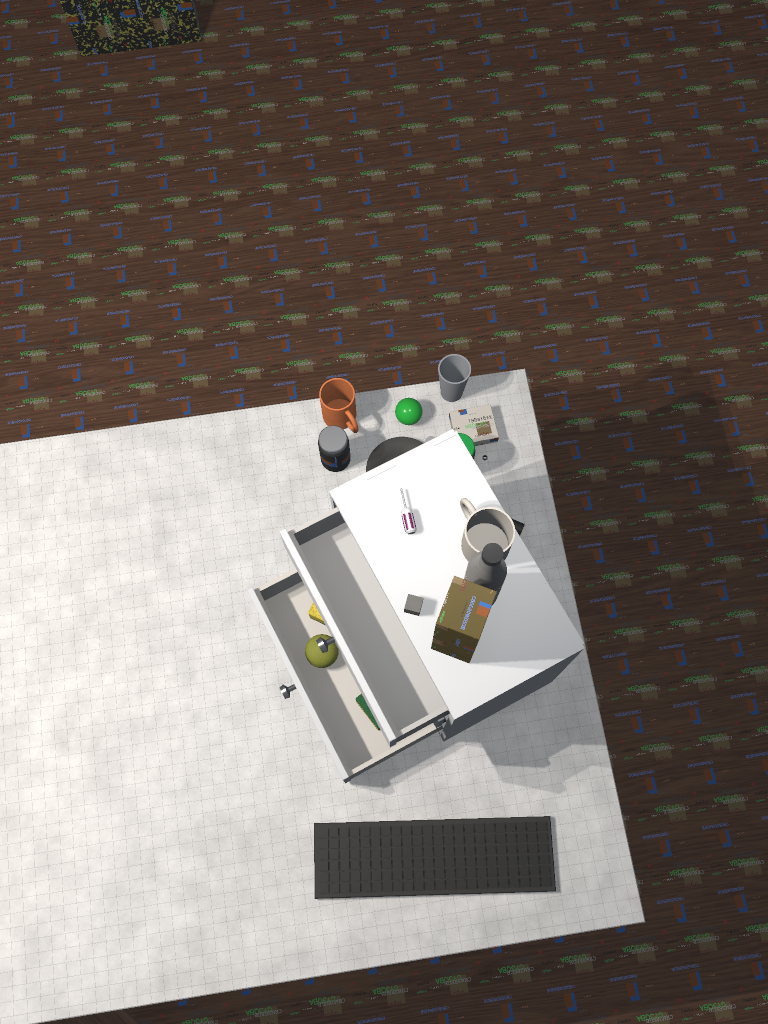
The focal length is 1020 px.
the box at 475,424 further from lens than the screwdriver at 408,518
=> yes
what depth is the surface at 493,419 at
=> 6.9 ft
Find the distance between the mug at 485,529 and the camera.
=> 5.6 ft
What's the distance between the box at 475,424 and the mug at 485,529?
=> 1.5 ft
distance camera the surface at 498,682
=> 5.3 ft
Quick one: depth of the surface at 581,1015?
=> 8.1 ft
